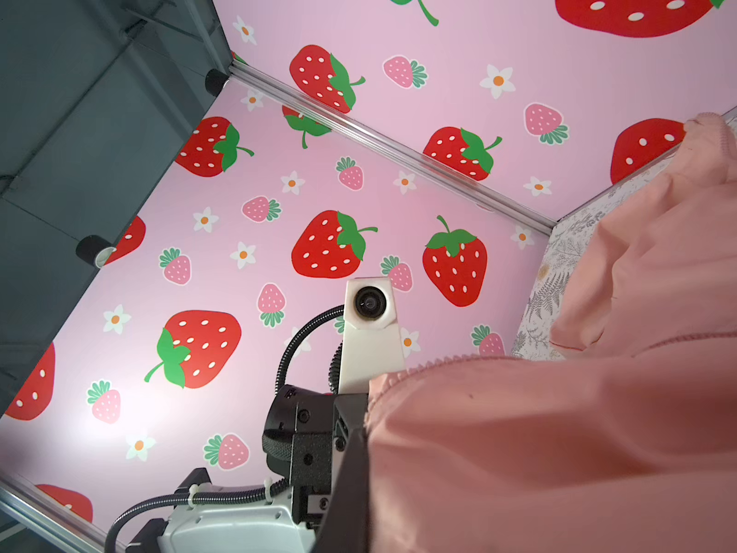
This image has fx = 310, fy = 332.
**Question:** What's the range from the camera to the surface at column 350, row 46?
1. 63.4 cm
2. 35.8 cm
**Answer:** 1

**Question:** What's the range from the camera to the surface at column 436, row 315?
1. 123.1 cm
2. 75.3 cm
3. 328.6 cm
4. 201.1 cm
**Answer:** 2

**Question:** What's the range from the camera to the surface at column 615, row 235?
1. 69.3 cm
2. 39.5 cm
3. 121.7 cm
4. 22.5 cm
**Answer:** 2

